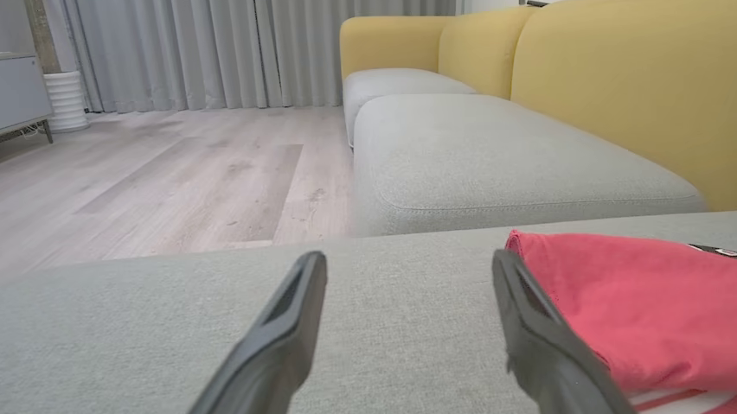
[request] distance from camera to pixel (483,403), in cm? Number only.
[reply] 20.9
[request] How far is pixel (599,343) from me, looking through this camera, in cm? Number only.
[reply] 19.7
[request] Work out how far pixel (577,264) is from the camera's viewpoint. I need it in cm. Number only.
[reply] 25.2
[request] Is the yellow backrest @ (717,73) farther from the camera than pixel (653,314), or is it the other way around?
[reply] yellow backrest @ (717,73)
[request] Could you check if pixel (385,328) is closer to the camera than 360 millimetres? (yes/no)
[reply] yes
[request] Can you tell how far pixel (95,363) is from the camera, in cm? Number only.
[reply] 26.5
